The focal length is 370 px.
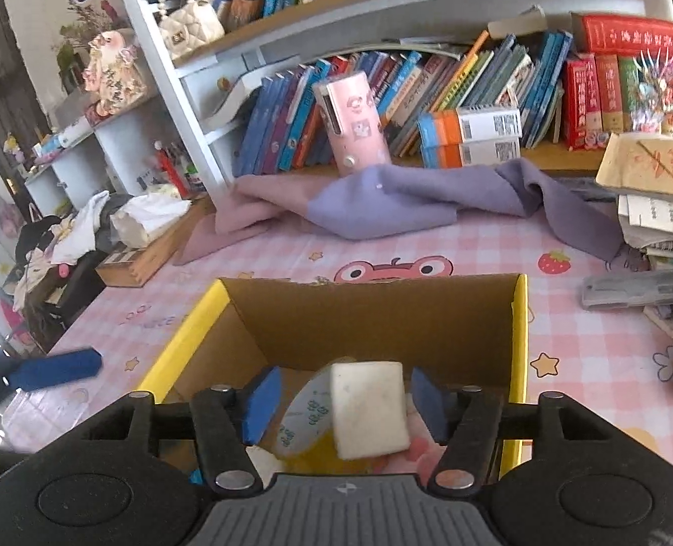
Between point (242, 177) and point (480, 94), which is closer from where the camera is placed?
point (480, 94)

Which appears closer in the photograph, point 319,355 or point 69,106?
point 319,355

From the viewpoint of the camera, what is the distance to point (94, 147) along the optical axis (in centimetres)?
112.8

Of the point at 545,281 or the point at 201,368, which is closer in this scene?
the point at 201,368

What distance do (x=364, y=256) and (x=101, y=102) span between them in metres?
0.644

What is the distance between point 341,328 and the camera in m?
0.285

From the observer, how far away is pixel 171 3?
500 millimetres

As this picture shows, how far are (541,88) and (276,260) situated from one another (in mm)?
468

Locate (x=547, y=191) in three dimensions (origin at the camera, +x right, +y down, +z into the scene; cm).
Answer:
(24.7, -9.7, 38.2)

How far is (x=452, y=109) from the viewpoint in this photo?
50.2 cm

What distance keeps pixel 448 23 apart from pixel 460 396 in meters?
0.656

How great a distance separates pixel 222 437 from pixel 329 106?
0.503 meters

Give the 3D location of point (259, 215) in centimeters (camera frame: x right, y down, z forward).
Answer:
(-12.1, -9.0, 57.5)

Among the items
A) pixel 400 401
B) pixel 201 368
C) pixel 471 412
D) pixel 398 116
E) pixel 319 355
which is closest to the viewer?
pixel 471 412

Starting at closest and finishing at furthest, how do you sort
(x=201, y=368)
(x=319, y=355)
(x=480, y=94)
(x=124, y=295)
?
(x=201, y=368)
(x=319, y=355)
(x=480, y=94)
(x=124, y=295)

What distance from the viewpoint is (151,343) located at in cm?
46.8

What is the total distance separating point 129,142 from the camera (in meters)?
0.905

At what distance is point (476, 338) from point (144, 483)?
0.231 metres

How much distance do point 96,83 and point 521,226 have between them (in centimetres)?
82.5

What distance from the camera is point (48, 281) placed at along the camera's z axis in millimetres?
768

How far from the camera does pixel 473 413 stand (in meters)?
0.078

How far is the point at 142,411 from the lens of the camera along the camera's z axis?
0.075 meters

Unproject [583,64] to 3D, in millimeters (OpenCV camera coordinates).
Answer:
(349, -301, 383)
